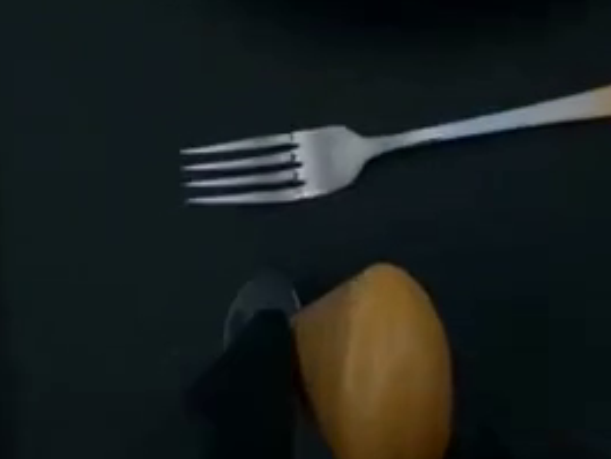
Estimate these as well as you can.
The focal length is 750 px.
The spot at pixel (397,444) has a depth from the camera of 0.075 m.
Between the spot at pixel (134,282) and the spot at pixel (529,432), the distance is 0.141 m.
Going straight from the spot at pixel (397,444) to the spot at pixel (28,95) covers 0.242 m.
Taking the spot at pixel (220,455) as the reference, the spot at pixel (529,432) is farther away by 0.174 m.
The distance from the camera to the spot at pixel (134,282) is 0.265 m.
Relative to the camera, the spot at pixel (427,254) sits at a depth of 0.247 m.
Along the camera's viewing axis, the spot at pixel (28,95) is 0.276 m out.
